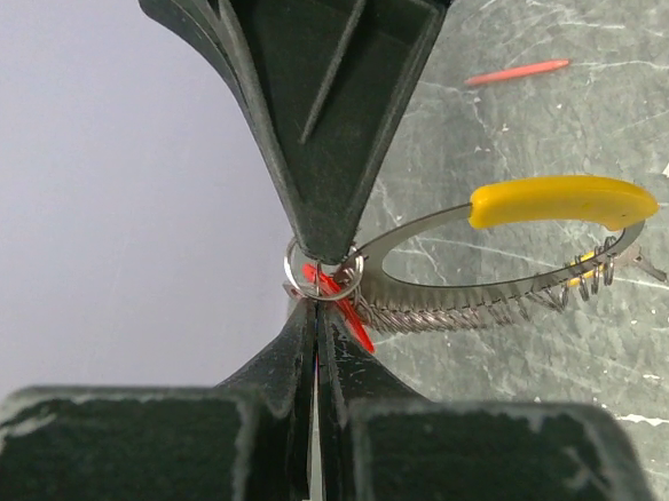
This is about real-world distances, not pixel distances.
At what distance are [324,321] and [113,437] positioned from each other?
93mm

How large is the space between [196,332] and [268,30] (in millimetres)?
644

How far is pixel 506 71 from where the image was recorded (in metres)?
0.59

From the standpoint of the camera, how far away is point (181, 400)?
0.107 ft

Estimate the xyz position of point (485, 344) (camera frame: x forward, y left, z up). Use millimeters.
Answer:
(514, -171, -108)

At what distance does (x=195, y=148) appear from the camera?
2.504ft

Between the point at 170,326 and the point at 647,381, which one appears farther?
the point at 170,326

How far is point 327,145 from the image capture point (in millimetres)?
133

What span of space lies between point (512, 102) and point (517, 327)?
288 mm

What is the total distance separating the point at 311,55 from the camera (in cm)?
13.5

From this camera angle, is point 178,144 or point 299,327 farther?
point 178,144

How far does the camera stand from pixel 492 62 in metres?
0.62

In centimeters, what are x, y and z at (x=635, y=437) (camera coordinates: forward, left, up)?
(38.7, -25.8, -16.1)

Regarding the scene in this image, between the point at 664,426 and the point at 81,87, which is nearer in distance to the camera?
the point at 664,426

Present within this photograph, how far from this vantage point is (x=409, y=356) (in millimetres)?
590

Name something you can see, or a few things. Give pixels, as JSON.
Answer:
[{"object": "keyring", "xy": [461, 305]}]

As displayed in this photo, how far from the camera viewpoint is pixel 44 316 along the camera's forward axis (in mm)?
573

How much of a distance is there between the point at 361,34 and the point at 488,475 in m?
0.13
